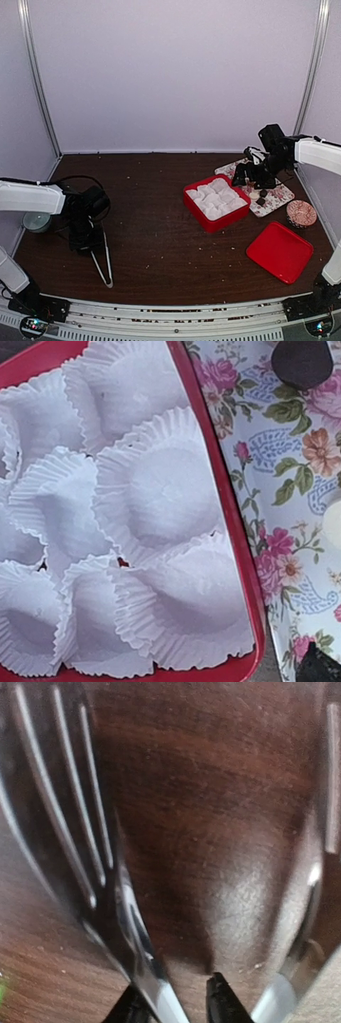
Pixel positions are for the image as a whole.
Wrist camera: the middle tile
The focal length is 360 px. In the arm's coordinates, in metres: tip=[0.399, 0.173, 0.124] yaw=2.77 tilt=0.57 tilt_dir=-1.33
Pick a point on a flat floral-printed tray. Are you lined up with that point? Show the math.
Flat floral-printed tray: at (270, 424)
Where the gripper would land: (208, 589)
Error right in the image: about 0.036 m
Error up in the image: about 0.089 m
Image right, in the arm's axes = (cos(yaw), sin(yaw)) = (cos(2.77), sin(2.77)) = (-0.932, 0.363)
Image up, in the arm's axes = (-sin(yaw), cos(yaw)) = (-0.363, -0.932)
Move = error right * image right + error up * image up = 0.036 * (-0.932, 0.363) + 0.089 * (-0.363, -0.932) = (-0.066, -0.070) m
Goal = tip + move = (0.399, 0.173) + (-0.066, -0.070) = (0.333, 0.103) m
Distance to move = sqrt((-0.066)^2 + (-0.070)^2) = 0.096 m
Lined up (within 0.02 m)? 0.096 >= 0.02, so no
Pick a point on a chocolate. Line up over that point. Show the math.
Chocolate: at (301, 354)
Where the gripper would land: (208, 589)
Error right in the image: about 0.055 m
Error up in the image: about 0.121 m
Image right, in the arm's axes = (cos(yaw), sin(yaw)) = (cos(2.77), sin(2.77)) = (-0.932, 0.363)
Image up, in the arm's axes = (-sin(yaw), cos(yaw)) = (-0.363, -0.932)
Move = error right * image right + error up * image up = 0.055 * (-0.932, 0.363) + 0.121 * (-0.363, -0.932) = (-0.095, -0.093) m
Goal = tip + move = (0.399, 0.173) + (-0.095, -0.093) = (0.304, 0.080) m
Distance to move = sqrt((-0.095)^2 + (-0.093)^2) = 0.133 m
Lined up already (within 0.02 m)? 0.133 >= 0.02, so no
